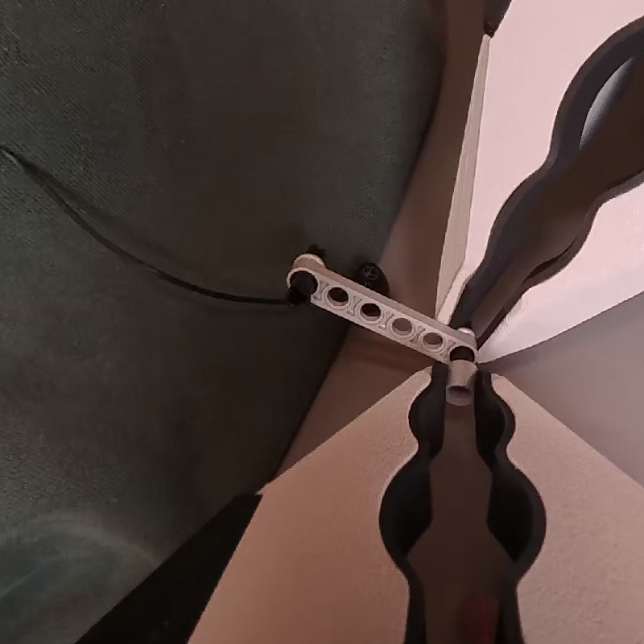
- Give me the range from the camera to the spot at pixel 386,516. Reply in plain English.
- Somewhere near 0.089 metres.
- What's the distance from my viewpoint to the spot at pixel 317,136? Reply in plain English.
- Looks like 0.213 metres.
- Which object has the greater depth, the spot at pixel 539,241 or the spot at pixel 559,286? Reply in plain English.
- Probably the spot at pixel 539,241.
- Distance of the spot at pixel 428,323 from the lens? Reply in plain English.
- It's roughly 0.155 metres from the lens.
- How far off is the spot at pixel 27,298 from whoever took this picture? Reply in plain English.
- It's 0.171 metres away.
